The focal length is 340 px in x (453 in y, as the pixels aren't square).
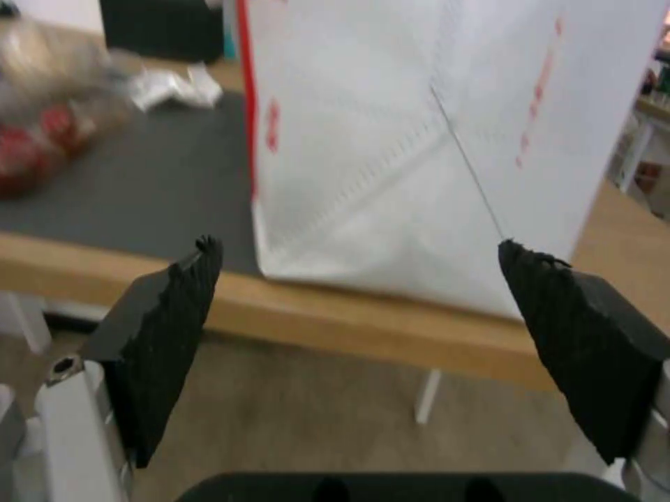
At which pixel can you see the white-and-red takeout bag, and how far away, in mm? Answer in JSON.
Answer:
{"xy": [447, 139], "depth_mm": 195}

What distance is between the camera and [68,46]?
1.450ft

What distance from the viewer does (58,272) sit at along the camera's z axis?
245 mm

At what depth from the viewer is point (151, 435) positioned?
0.276 ft

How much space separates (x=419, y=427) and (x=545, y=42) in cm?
106.9

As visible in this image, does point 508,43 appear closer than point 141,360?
No

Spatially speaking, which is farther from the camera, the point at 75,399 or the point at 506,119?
the point at 506,119

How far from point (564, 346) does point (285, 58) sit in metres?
0.172

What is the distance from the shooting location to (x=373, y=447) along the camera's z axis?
1027 millimetres

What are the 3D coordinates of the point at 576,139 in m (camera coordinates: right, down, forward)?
(0.138, -0.049, 0.194)

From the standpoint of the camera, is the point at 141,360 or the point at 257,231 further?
the point at 257,231

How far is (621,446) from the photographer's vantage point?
7.8 cm

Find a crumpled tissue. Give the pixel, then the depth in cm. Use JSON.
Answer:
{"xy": [172, 87], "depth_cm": 48.7}

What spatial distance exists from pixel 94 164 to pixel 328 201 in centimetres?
28.4

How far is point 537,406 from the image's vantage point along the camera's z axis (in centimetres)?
125.3

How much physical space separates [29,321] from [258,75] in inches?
53.34

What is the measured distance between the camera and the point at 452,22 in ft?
0.578

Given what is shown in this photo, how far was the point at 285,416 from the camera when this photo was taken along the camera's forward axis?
3.452 feet

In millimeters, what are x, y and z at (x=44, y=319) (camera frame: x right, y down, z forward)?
(-1015, 175, 1173)
